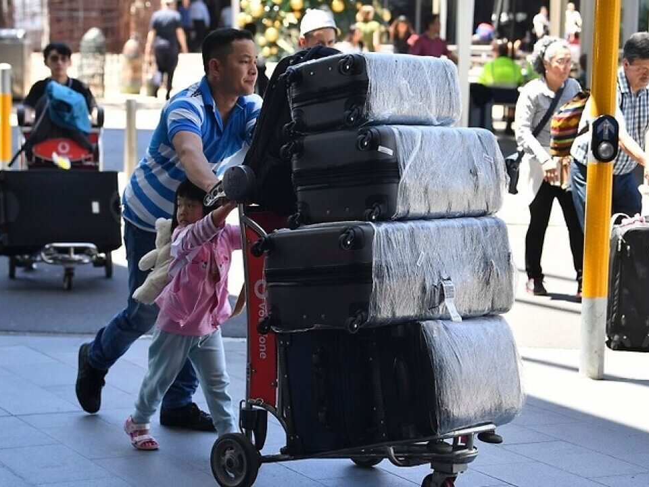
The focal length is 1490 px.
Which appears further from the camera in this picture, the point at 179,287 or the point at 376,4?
the point at 376,4

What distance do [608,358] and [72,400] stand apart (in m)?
3.12

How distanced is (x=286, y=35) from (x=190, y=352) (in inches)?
543

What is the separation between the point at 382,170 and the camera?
4751mm

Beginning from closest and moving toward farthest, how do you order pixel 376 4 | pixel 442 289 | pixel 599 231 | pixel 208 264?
pixel 442 289 → pixel 208 264 → pixel 599 231 → pixel 376 4

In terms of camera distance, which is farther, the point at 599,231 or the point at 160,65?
the point at 160,65

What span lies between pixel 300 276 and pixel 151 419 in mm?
2042

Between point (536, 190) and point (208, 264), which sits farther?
point (536, 190)

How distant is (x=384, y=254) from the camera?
15.6 feet

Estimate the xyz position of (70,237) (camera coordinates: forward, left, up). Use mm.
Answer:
(10506, 1782, 40)

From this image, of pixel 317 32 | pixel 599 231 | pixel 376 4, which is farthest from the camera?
pixel 376 4

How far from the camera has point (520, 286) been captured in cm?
1102

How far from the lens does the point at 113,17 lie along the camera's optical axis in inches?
1286

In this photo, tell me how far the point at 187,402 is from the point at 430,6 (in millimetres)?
15204

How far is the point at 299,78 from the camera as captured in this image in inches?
196

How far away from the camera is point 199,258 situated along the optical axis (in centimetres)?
583

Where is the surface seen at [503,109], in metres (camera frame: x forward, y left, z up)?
(21.69, -2.62, 1.95)

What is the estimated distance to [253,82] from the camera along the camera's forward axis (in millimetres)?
5987

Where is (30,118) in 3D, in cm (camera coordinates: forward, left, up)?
(1144, 225, 95)

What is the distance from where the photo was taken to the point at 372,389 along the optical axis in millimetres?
4923

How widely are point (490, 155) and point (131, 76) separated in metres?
24.2

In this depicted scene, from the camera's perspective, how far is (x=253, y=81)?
235 inches

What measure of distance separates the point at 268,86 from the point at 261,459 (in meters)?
1.33
